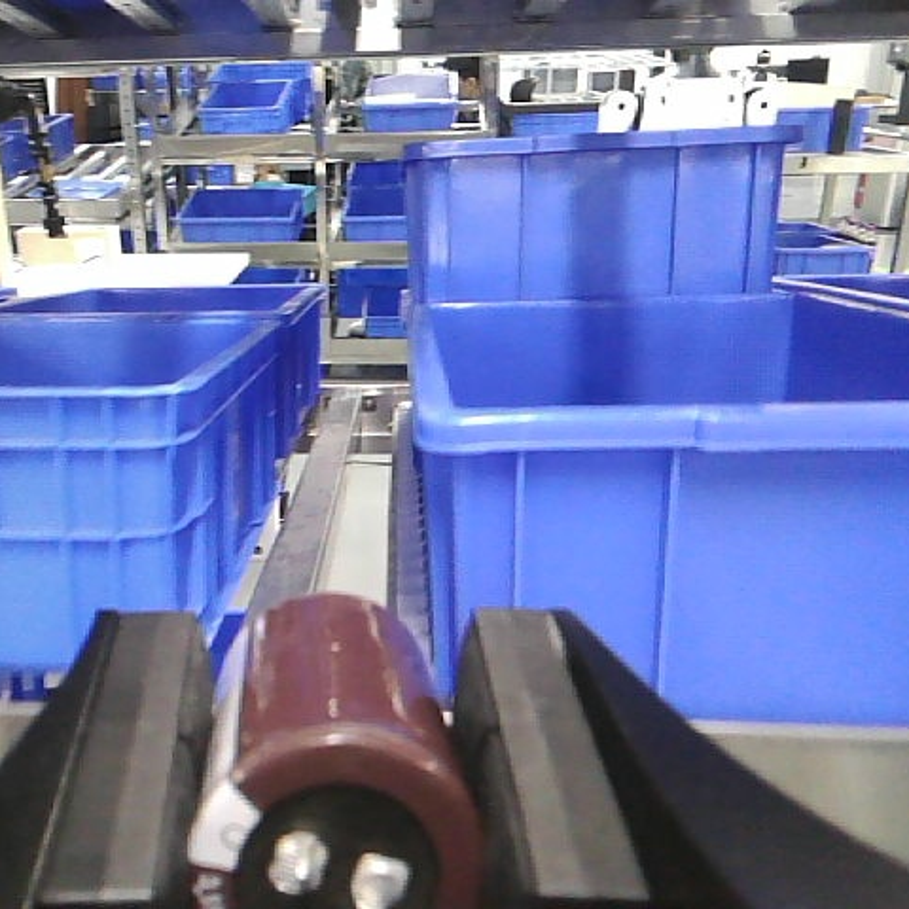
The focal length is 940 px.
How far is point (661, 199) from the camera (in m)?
0.808
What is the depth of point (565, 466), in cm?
40.6
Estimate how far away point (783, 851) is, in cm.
6.9
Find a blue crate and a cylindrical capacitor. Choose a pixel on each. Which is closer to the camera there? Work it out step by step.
Blue crate: at (699, 474), depth: about 40.0 cm
Cylindrical capacitor: at (338, 803), depth: about 8.7 cm
Depths: 8.7 < 40.0
Closer: cylindrical capacitor
